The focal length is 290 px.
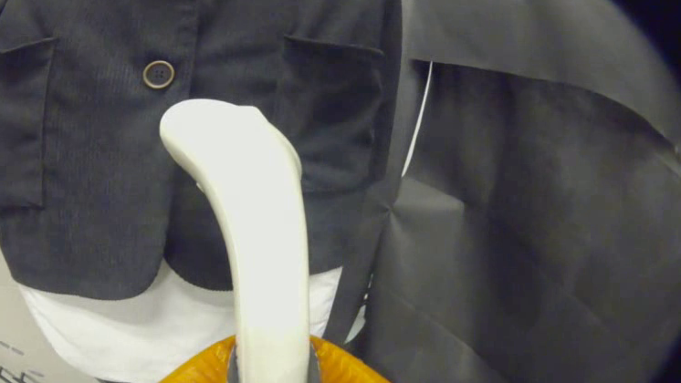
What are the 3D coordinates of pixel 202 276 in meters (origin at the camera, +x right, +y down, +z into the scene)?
(-0.119, 0.085, 0.226)

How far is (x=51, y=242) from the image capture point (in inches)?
5.93

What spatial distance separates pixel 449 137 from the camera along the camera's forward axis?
0.783 meters

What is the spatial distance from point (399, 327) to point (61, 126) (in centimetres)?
105.7

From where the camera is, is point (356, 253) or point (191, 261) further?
point (356, 253)

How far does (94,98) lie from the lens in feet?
0.492

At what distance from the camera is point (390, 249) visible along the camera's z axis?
93.4 cm

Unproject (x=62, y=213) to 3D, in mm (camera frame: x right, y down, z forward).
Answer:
(-220, 14, 156)

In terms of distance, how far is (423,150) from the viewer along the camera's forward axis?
87.1cm

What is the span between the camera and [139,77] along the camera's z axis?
164 millimetres

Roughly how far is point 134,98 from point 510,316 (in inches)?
33.91

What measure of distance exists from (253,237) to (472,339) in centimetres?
85.7

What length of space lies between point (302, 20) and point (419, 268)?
84.9 centimetres

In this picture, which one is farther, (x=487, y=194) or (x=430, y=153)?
(x=430, y=153)

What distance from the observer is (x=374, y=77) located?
0.251 m

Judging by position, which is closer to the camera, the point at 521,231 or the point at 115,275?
the point at 115,275

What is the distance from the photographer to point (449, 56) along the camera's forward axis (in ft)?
2.098

